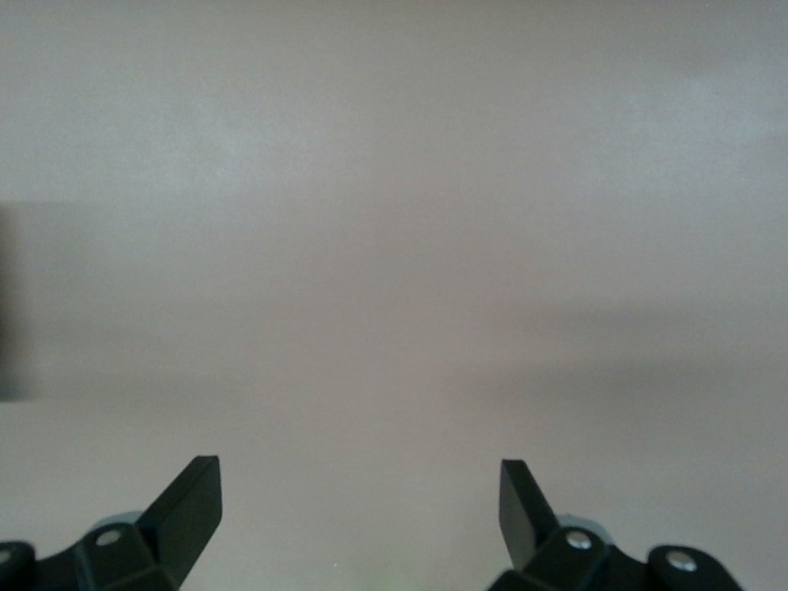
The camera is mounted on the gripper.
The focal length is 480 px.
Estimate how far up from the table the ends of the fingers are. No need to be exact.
The tips are 42 centimeters up.
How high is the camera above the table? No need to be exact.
The camera is at 57 centimeters.
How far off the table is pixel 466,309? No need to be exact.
It's 0 centimeters up.
